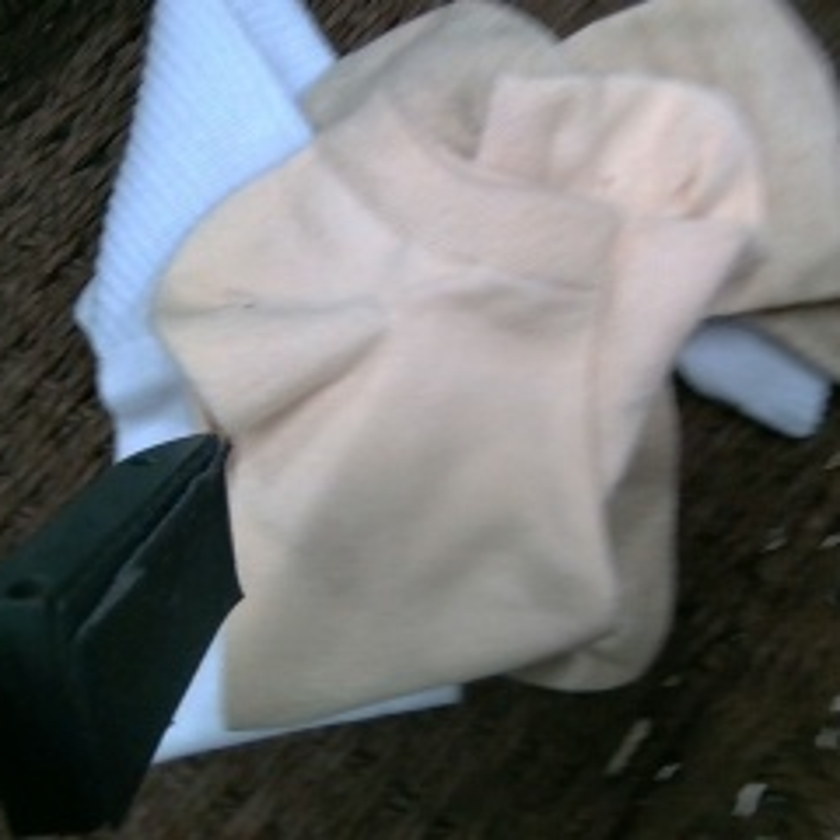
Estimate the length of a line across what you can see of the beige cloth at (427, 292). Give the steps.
Physical span ≈ 12.4 cm
Edge pixels: (289, 165), (673, 518)
Span in pixels = √((673 - 289)² + (518 - 165)²) = 522 px
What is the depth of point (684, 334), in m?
0.163
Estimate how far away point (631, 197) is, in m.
0.173
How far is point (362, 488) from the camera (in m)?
0.161
